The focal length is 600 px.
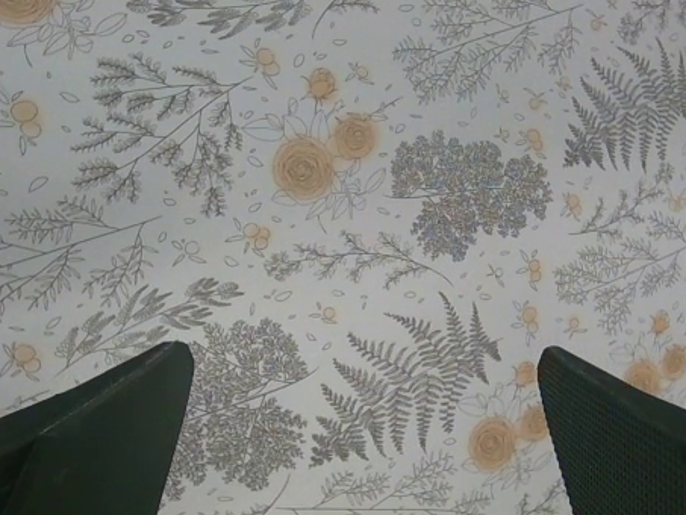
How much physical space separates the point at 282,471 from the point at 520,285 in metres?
0.213

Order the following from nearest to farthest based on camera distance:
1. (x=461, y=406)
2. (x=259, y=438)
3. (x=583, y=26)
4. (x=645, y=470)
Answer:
(x=645, y=470) → (x=259, y=438) → (x=461, y=406) → (x=583, y=26)

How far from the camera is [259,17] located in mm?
371

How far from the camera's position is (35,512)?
0.269ft

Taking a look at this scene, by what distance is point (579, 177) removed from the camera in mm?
452

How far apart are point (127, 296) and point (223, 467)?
0.118 meters

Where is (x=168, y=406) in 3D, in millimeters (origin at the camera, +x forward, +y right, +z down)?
(136, -40, 34)

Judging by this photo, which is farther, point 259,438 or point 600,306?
point 600,306

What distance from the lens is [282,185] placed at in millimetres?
374

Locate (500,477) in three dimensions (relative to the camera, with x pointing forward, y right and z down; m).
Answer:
(0.426, 0.116, 0.162)

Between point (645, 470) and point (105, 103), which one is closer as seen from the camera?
point (645, 470)

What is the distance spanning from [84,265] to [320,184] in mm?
148

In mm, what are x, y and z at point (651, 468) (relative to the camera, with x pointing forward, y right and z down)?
(86, 47, 32)

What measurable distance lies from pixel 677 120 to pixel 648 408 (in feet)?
1.553

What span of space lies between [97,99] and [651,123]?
1.358 ft

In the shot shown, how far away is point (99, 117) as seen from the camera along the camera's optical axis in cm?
34.0

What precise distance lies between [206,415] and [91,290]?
0.325ft

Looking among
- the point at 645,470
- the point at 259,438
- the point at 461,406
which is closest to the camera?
the point at 645,470

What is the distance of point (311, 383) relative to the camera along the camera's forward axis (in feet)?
1.242

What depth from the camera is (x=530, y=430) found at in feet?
1.427

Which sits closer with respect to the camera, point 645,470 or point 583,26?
point 645,470

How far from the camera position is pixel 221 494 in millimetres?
359

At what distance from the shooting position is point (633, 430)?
3.64 inches
